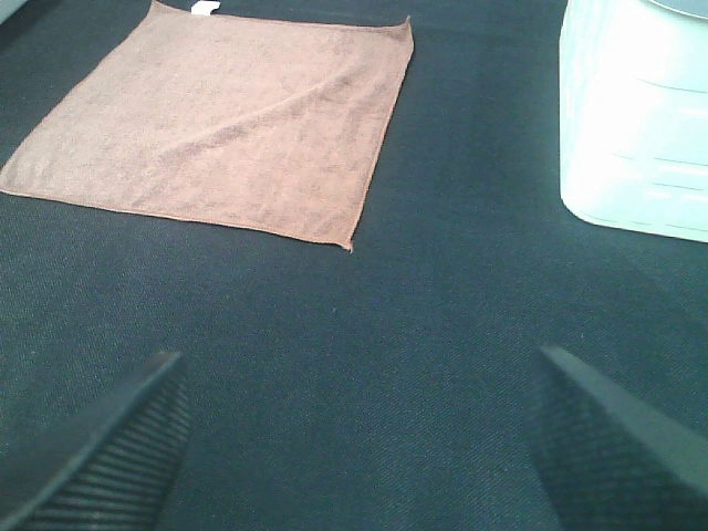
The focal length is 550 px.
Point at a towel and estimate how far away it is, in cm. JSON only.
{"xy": [227, 121], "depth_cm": 55.6}
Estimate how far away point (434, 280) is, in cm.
43.7
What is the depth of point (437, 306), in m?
0.42
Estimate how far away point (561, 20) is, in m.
0.67
